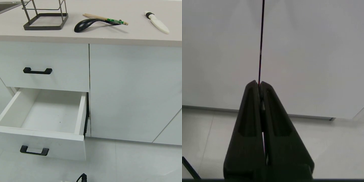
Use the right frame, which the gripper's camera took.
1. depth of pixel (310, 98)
56.8 centimeters
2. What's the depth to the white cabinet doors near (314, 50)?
41.9 centimeters
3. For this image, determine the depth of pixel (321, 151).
69.9 centimeters
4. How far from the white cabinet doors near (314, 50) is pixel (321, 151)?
45.0 centimeters
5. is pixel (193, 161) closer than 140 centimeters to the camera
yes
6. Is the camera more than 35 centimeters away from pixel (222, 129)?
yes
